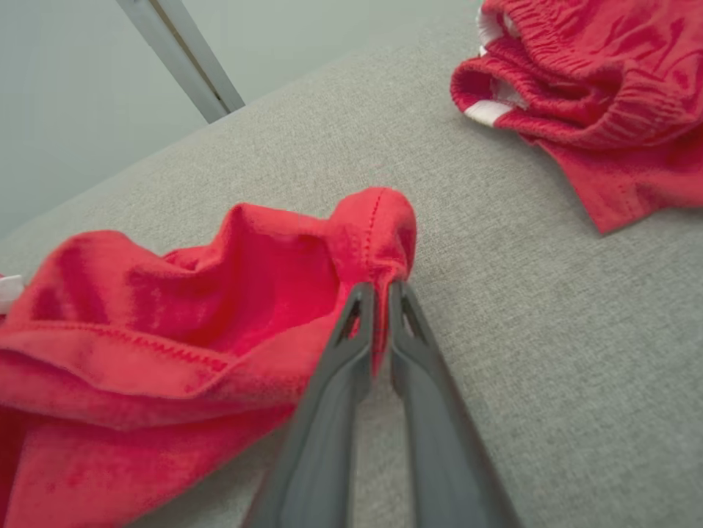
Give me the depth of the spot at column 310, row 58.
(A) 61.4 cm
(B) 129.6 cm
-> A
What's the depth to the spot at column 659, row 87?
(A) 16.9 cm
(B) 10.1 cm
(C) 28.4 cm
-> B
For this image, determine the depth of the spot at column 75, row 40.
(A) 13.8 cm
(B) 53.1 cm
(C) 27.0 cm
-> B
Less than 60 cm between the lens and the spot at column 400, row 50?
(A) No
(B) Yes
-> B
